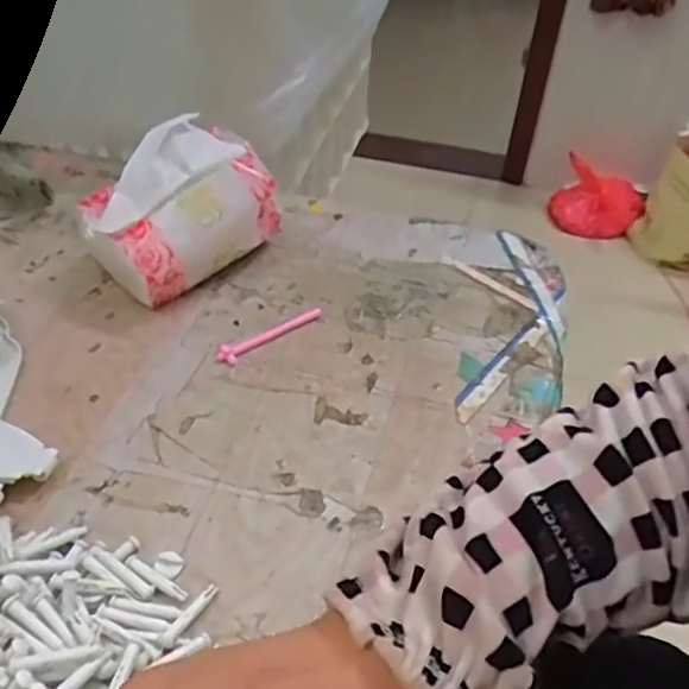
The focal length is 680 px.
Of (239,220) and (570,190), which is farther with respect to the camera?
(570,190)

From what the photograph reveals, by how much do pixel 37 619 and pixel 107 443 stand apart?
12.4 cm

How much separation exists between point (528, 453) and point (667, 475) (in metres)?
0.06

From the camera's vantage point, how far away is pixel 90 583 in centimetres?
34.9

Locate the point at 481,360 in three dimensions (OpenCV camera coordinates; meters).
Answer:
(0.099, 0.012, 0.488)

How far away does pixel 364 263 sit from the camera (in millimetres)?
570

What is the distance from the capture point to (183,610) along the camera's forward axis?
35.0 cm

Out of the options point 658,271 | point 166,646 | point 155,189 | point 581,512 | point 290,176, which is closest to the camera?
point 581,512

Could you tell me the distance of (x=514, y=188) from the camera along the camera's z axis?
6.969 feet

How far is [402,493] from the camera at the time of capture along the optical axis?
404 millimetres

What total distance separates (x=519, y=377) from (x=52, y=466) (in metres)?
0.31

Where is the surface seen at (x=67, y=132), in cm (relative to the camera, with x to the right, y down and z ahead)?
(-30.1, -23.0, 73.5)

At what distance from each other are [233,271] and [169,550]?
258 millimetres

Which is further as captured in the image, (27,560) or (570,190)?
(570,190)

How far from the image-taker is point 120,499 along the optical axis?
39.8cm

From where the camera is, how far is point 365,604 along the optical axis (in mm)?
270

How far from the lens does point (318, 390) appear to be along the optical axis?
464mm

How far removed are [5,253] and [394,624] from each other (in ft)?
1.58

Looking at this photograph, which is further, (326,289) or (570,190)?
(570,190)

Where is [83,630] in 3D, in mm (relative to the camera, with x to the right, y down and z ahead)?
(-126, 138, 327)

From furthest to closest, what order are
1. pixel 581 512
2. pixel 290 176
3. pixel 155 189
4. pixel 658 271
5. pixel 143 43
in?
pixel 658 271 → pixel 290 176 → pixel 143 43 → pixel 155 189 → pixel 581 512

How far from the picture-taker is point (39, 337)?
500mm

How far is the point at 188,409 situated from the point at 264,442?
0.06m
